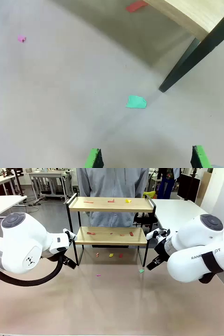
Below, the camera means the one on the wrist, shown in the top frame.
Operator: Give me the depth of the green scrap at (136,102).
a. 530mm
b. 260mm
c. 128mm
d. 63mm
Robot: b
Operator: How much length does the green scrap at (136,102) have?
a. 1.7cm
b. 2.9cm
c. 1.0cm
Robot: b
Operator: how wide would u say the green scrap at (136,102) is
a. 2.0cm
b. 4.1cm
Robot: a
